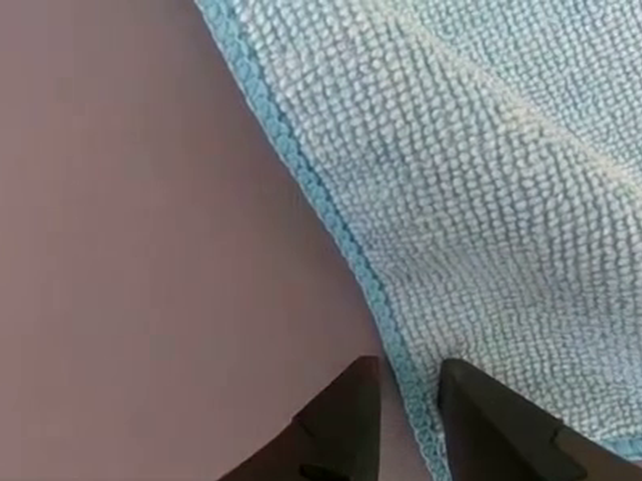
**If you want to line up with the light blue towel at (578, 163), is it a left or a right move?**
right

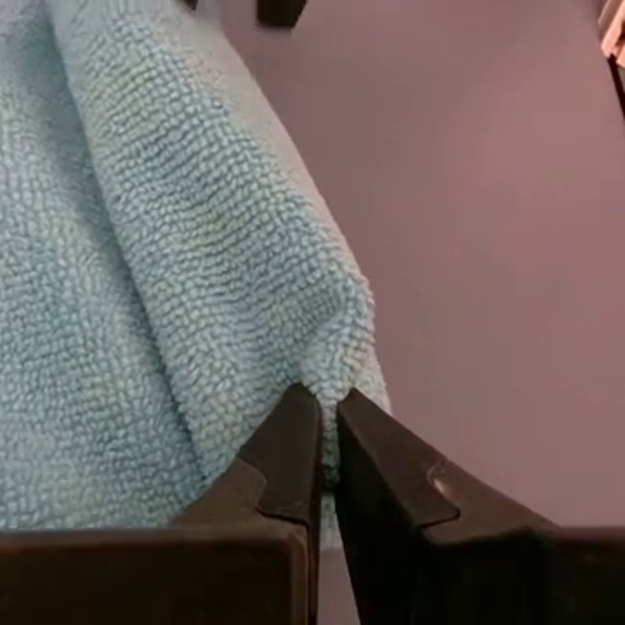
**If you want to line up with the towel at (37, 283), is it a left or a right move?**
left

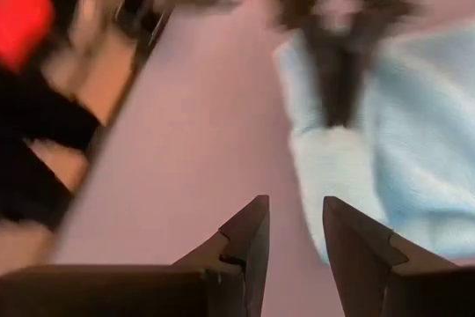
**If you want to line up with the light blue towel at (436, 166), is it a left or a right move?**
right

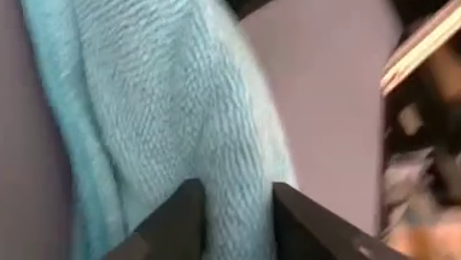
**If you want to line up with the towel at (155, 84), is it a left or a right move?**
left

